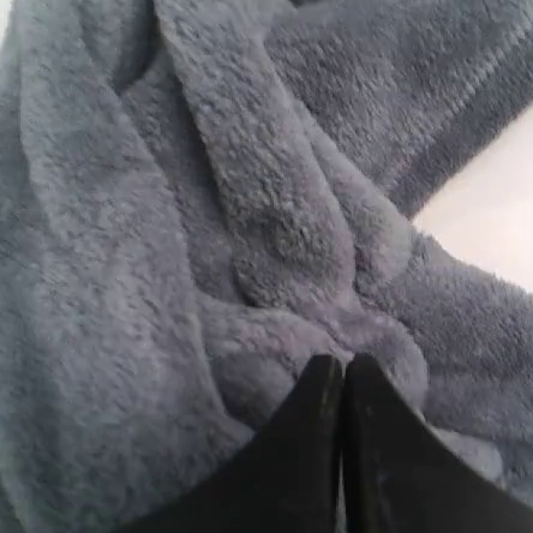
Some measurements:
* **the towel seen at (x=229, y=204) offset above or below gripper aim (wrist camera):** up 1.1 inches
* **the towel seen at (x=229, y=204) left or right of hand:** left
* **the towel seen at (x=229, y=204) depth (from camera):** 7.0 inches
